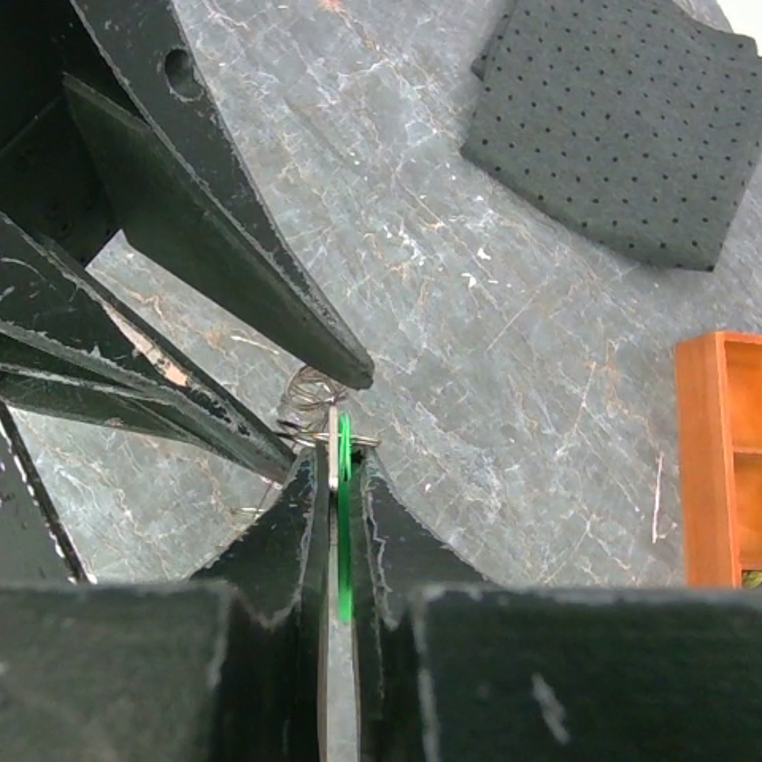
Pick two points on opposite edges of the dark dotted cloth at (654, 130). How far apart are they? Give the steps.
Actual span ≈ 23.2 cm
Opposite edges: (487, 58), (752, 173)
Span in the image = √((752 - 487)² + (173 - 58)²) = 289 px
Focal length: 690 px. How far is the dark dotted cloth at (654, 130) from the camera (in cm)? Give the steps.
Depth = focal length · actual span / span in the image = 690 · 23.2 / 289 = 55.4 cm
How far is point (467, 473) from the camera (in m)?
0.49
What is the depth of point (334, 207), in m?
0.50
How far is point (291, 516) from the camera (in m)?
0.10
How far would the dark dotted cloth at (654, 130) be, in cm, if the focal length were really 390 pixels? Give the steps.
Depth = focal length · actual span / span in the image = 390 · 23.2 / 289 = 31.3 cm
